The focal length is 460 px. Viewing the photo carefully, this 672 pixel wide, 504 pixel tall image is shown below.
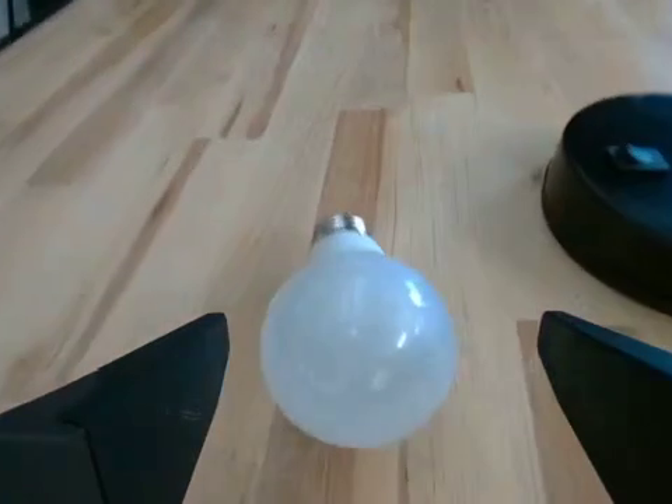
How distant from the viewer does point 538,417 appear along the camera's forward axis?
14.7 centimetres

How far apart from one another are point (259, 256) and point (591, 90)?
9.51 inches

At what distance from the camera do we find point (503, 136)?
26.1 centimetres

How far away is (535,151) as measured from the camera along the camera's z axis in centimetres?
24.9

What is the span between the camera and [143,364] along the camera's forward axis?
0.253ft

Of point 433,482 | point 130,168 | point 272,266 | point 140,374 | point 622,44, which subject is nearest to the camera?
point 140,374

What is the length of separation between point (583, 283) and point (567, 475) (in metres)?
0.080

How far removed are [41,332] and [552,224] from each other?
0.739 feet

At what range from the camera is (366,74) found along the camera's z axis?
32.7cm

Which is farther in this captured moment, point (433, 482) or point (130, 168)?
point (130, 168)

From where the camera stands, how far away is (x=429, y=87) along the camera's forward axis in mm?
307

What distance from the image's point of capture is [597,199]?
0.174 meters

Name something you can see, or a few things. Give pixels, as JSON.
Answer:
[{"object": "white globe", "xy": [361, 343]}]

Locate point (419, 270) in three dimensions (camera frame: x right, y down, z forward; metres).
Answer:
(0.036, 0.008, 0.195)

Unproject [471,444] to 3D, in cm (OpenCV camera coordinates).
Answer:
(4.3, 6.1, 14.3)

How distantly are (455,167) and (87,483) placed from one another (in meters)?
0.222

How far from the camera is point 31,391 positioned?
16.9 cm

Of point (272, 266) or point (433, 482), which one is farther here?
point (272, 266)
